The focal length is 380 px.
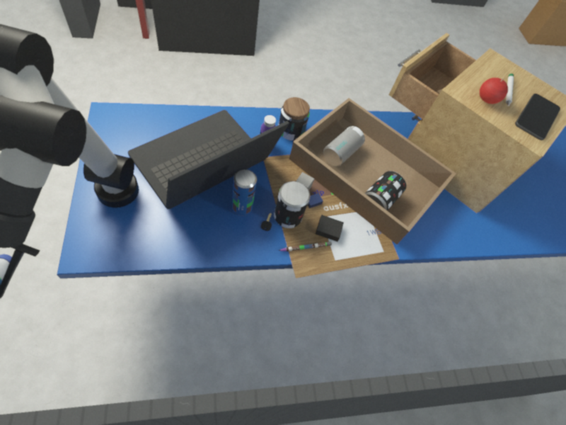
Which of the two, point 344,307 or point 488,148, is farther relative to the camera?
point 344,307

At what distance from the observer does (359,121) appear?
117.3cm

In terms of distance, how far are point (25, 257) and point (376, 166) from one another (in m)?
1.471

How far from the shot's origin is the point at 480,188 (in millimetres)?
1043

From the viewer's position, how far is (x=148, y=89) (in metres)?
2.188

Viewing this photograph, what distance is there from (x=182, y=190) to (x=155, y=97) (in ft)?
4.918

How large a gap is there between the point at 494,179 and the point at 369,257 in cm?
38.6

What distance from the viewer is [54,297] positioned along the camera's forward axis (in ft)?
5.059

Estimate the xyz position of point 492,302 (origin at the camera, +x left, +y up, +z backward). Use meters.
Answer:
(-0.990, -0.424, -1.817)

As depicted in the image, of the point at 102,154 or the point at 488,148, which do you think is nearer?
the point at 102,154

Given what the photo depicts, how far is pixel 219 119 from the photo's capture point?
1121 mm

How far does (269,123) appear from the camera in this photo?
1016 mm

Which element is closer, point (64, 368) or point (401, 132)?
point (401, 132)

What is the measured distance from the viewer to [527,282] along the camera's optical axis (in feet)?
6.230

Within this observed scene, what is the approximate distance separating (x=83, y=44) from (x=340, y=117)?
1902 mm

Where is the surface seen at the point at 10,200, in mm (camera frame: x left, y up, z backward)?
(355, 15, -499)

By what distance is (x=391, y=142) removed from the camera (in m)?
1.138
